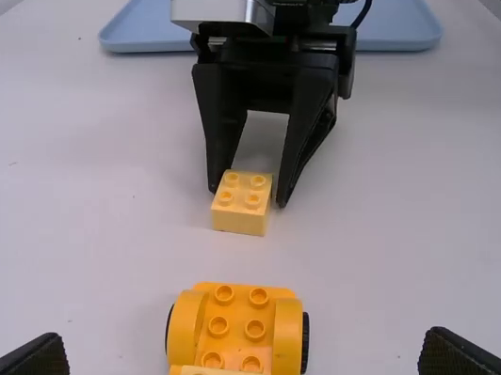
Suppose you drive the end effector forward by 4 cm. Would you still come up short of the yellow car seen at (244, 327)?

yes

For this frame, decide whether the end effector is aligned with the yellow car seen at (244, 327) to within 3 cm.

no

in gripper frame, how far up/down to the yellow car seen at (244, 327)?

down: 4.0 cm

